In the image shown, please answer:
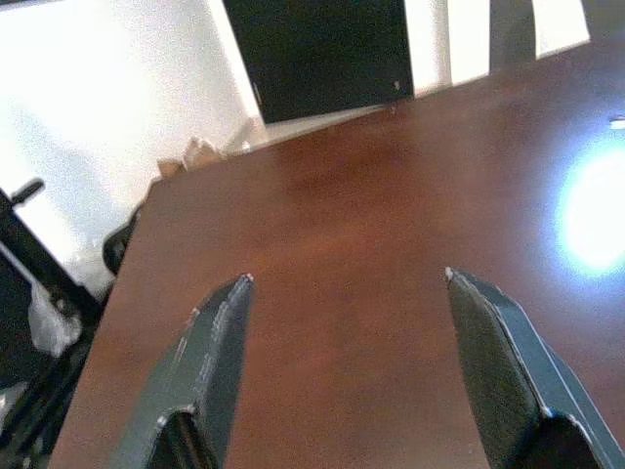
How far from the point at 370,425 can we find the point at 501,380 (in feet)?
0.485

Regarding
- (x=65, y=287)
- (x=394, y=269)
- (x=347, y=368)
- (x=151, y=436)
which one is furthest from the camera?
(x=65, y=287)

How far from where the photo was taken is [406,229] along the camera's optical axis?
337 millimetres

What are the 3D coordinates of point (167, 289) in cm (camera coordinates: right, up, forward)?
(-13.3, -5.0, 35.3)

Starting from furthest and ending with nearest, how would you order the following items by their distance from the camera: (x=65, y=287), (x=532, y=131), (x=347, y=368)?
(x=65, y=287), (x=532, y=131), (x=347, y=368)

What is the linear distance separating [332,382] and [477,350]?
154 mm

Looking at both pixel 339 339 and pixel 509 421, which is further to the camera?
pixel 339 339

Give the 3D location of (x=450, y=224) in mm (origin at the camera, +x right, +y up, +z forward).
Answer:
(112, 8, 327)

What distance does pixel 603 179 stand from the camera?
32.4 centimetres

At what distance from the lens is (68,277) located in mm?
976

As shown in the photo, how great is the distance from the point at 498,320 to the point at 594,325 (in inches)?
7.29

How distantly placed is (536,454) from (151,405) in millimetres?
67

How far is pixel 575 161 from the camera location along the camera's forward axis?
0.355 metres

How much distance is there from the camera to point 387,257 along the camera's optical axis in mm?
312

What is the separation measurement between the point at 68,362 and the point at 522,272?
1.033 metres

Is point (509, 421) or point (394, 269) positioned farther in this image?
point (394, 269)

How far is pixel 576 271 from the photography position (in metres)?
0.252

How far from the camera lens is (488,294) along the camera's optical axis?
3.42 inches

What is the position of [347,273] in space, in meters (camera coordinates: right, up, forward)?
(0.024, -0.030, 0.306)

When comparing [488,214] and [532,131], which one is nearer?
[488,214]

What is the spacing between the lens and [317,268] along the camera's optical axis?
318 mm

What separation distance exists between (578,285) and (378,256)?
135mm

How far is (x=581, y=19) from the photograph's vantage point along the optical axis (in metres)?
0.954
